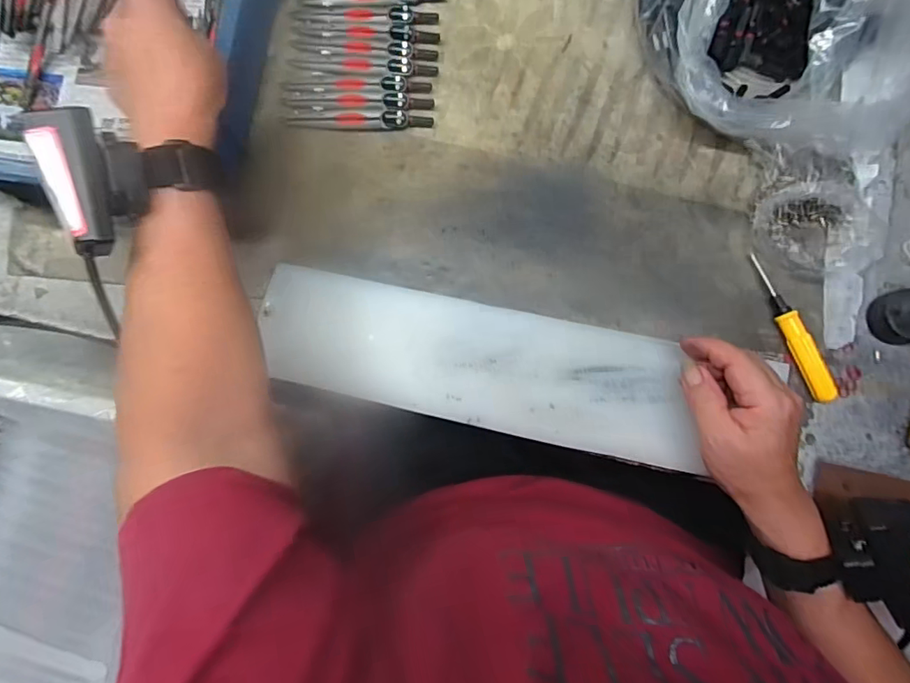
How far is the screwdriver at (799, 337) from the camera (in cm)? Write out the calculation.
Edge pixels: (754, 254), (829, 403)
True size across the line of sight ≈ 12.3 cm
Size in the image = √((829 − 754)² + (403 − 254)²) = 167 px
Focal length ≈ 520 px
Distance = focal length × true size ÷ size in the image = 520 × 12.3 ÷ 167 = 38.3 cm
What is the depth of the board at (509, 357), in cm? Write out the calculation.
Edge pixels: (260, 325), (690, 413)
True size across the line of sight ≈ 33.8 cm
Size in the image = √((690 − 260)² + (413 − 325)²) = 439 px
Distance = focal length × true size ÷ size in the image = 520 × 33.8 ÷ 439 = 40.0 cm
